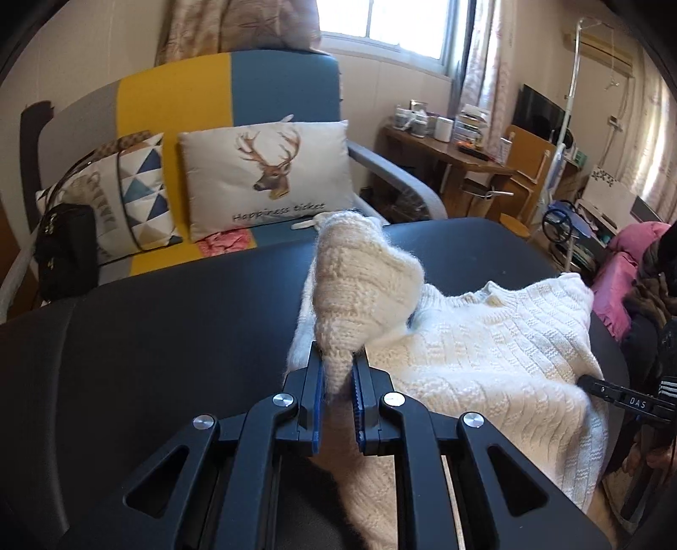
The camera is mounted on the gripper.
- What's the range from the camera to the spot at pixel (384, 170)?
- Depth: 69.4 cm.
- What's the as-the-crow-flies distance from the spot at pixel (526, 221) to the spot at pixel (384, 170)?
- 153.4 cm or so.
- the spot at pixel (136, 311) or the spot at pixel (312, 155) nearer to camera
- The spot at pixel (136, 311) is nearer.
- At what distance from the camera does the spot at pixel (526, 221) appear?
- Looks like 152.5 cm.
